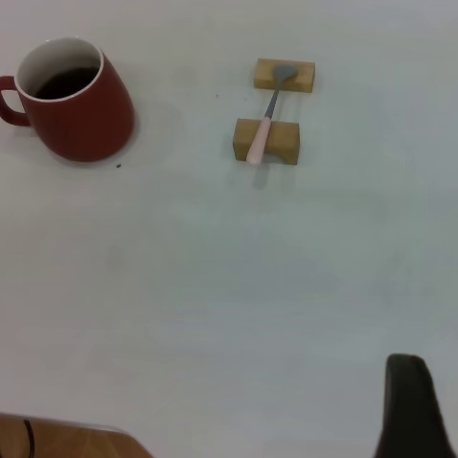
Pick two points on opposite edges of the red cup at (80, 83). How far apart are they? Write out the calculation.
Real size ≈ 10.3 cm
Opposite edges: (42, 142), (101, 51)
Apparent size = sqrt((101 - 42)^2 + (142 - 51)^2) = 108 px
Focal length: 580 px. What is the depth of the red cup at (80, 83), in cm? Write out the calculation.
Depth = focal length * real size / apparent size = 580 * 10.3 / 108 = 55.3 cm
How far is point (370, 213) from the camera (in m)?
0.543
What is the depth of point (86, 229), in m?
0.535
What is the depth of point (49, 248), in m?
0.526
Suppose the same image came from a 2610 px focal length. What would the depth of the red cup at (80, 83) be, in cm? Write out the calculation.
Depth = focal length * real size / apparent size = 2610 * 10.3 / 108 = 248.9 cm
